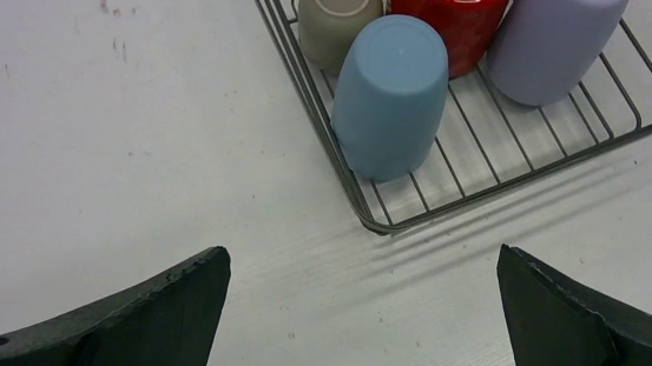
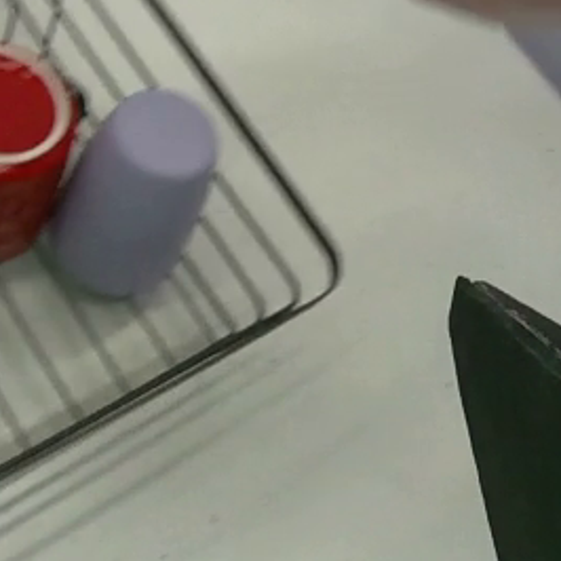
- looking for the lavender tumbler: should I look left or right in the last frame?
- Left
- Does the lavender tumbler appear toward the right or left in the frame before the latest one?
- Right
